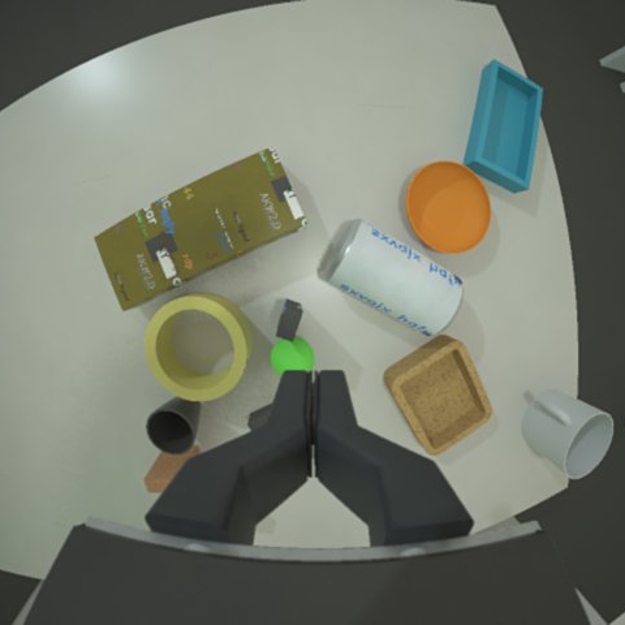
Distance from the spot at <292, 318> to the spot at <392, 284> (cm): 9 centimetres
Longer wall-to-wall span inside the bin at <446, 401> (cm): 10 centimetres
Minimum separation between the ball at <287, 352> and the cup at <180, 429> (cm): 9 centimetres
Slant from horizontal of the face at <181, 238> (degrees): 0 degrees
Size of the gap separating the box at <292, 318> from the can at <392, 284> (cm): 3 centimetres
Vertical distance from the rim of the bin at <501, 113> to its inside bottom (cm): 2 centimetres
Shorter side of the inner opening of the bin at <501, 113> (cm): 6 centimetres
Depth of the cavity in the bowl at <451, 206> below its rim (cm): 2 centimetres
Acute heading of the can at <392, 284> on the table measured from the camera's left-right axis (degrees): 28 degrees
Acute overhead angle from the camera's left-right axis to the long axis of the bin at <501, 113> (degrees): 73 degrees
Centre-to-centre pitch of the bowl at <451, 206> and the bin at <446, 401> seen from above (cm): 20 centimetres
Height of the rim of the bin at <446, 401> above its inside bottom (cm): 3 centimetres
